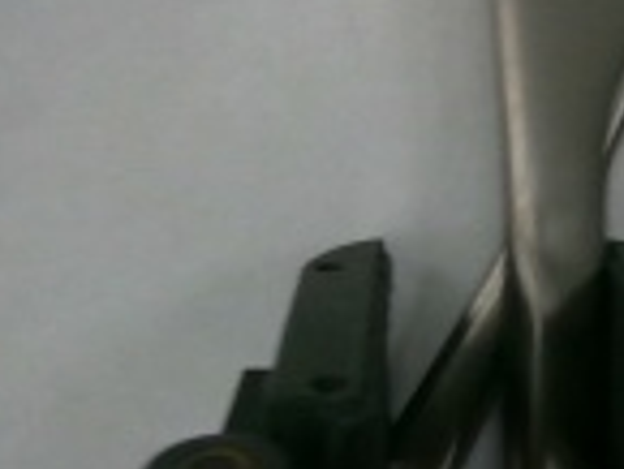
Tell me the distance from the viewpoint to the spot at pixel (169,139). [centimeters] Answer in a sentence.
Looking through the camera, the spot at pixel (169,139) is about 11.0 centimeters away.
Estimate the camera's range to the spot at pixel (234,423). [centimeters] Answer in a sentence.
In camera coordinates, the spot at pixel (234,423) has a depth of 8.4 centimeters.
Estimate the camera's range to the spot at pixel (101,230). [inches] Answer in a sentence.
The distance between the lens and the spot at pixel (101,230) is 4.4 inches.
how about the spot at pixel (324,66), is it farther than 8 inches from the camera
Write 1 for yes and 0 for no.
0
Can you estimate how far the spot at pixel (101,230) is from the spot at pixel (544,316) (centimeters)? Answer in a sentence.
A string stretched from the spot at pixel (544,316) to the spot at pixel (101,230) would measure 5.2 centimeters.
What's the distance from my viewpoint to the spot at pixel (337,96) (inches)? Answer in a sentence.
The depth of the spot at pixel (337,96) is 4.2 inches.
